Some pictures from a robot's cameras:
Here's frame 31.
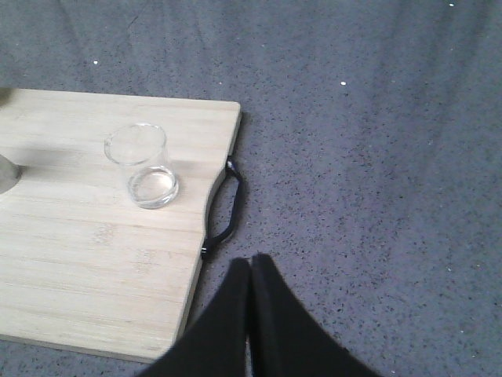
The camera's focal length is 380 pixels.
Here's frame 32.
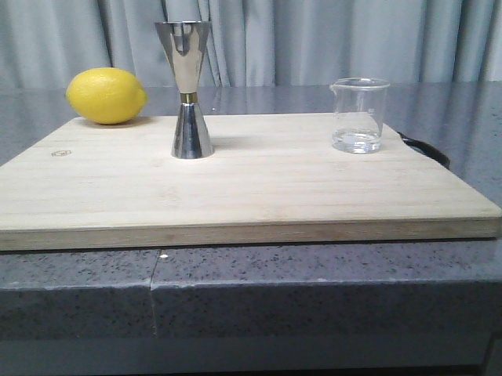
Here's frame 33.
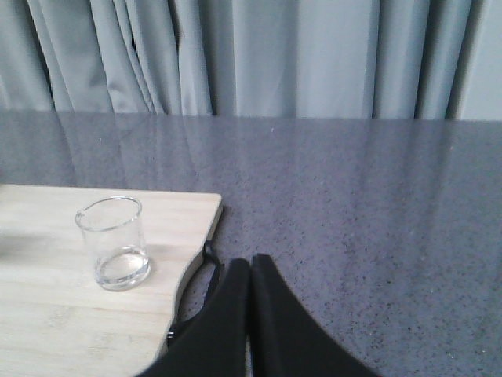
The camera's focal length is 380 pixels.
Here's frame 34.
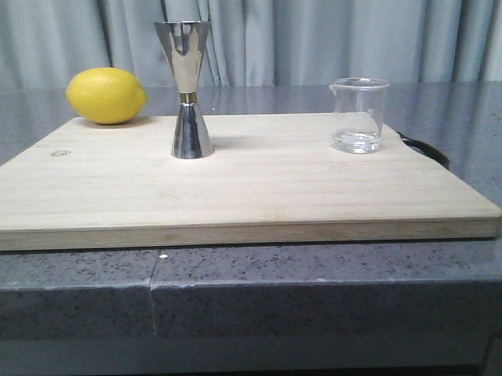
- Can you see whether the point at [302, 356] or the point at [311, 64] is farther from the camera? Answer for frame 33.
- The point at [311, 64].
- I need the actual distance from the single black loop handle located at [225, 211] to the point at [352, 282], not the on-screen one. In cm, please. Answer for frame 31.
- Approx. 12.8cm.
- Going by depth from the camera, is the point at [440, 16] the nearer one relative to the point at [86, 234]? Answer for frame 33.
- Nope.
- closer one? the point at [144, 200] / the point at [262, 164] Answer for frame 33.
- The point at [144, 200].
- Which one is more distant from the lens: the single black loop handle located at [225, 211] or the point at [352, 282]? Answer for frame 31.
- The single black loop handle located at [225, 211].
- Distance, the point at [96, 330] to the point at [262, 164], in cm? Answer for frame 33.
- Approx. 32.5cm.
